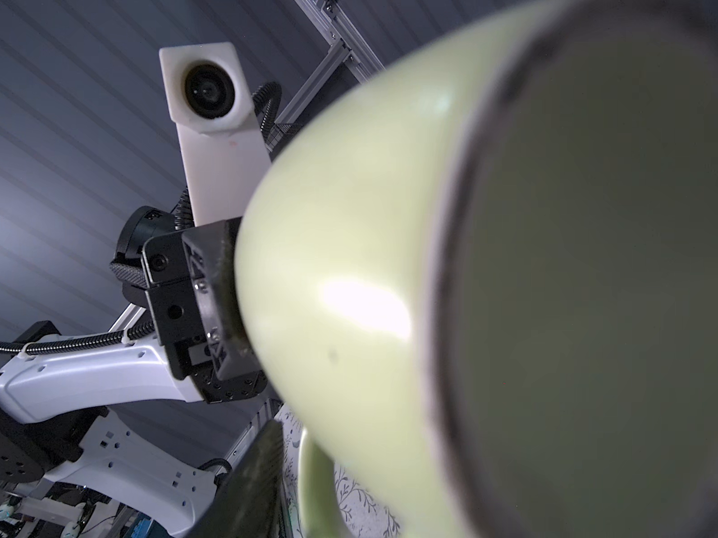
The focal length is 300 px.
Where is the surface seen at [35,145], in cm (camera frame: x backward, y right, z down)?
(-50.0, -57.5, -20.7)

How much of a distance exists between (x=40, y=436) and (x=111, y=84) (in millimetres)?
546

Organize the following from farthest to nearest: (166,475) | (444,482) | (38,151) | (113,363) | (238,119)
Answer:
1. (38,151)
2. (166,475)
3. (113,363)
4. (238,119)
5. (444,482)

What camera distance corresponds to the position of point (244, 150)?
0.148 meters

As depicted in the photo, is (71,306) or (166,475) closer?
(166,475)

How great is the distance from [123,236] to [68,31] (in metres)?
0.579

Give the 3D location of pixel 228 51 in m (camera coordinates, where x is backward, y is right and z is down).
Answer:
(-0.127, -0.057, -0.089)

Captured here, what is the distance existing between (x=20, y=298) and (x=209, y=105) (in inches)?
28.04

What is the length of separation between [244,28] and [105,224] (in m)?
0.457

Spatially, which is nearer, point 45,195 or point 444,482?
point 444,482

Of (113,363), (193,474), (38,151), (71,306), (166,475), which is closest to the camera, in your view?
(113,363)

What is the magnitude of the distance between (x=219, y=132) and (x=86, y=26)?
2.094ft

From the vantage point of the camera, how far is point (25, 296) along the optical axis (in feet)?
1.771

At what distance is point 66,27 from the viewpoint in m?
0.484

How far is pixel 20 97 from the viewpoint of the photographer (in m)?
0.479

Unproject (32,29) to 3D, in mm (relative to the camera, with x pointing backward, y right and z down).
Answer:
(-467, -549, -379)

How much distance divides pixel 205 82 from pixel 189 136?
0.024 meters

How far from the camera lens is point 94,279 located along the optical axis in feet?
1.891

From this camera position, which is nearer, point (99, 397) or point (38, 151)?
point (99, 397)

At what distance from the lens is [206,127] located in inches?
5.28

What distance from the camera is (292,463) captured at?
0.568 m

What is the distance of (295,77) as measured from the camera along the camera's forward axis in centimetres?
63.8
